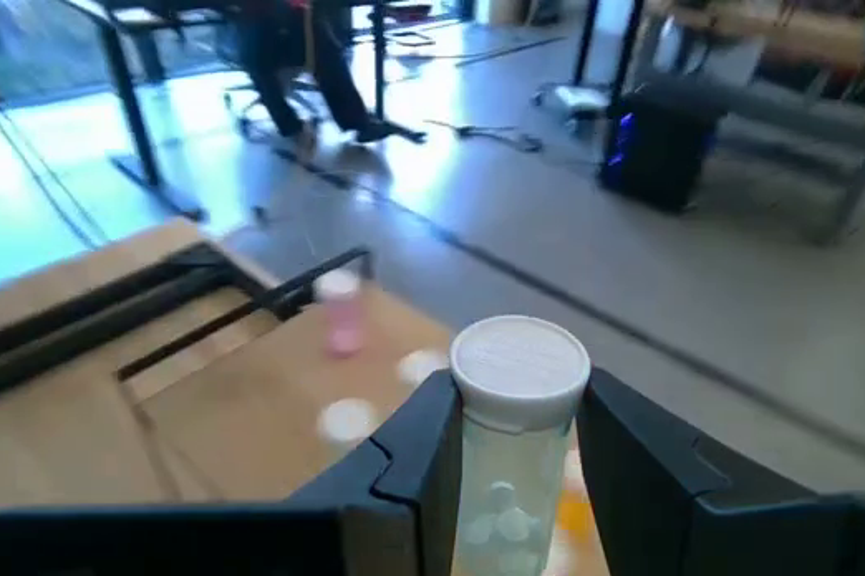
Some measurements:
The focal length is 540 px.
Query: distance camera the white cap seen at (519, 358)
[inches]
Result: 4.0 in
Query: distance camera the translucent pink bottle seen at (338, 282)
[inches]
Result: 14.3 in
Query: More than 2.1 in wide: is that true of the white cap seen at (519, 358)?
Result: no
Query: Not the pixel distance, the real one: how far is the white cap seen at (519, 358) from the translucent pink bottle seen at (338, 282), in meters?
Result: 0.281 m
